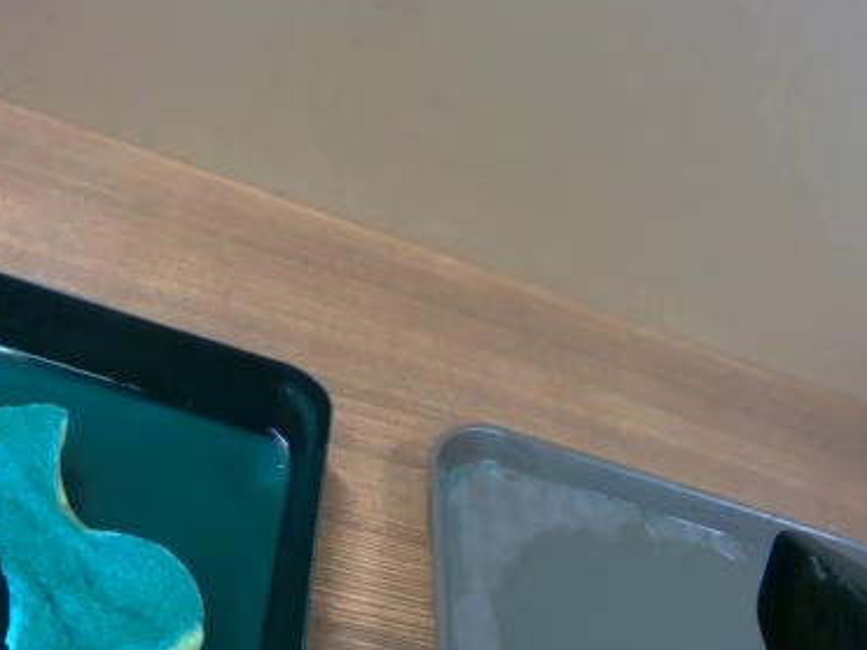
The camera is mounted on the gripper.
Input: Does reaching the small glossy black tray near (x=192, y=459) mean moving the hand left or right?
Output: Left!
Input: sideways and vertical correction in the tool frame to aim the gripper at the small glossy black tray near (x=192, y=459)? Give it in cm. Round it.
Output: It's 8 centimeters left and 14 centimeters down in the gripper's frame.
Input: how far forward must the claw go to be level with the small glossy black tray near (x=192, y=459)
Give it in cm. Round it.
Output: 20 centimeters ahead.
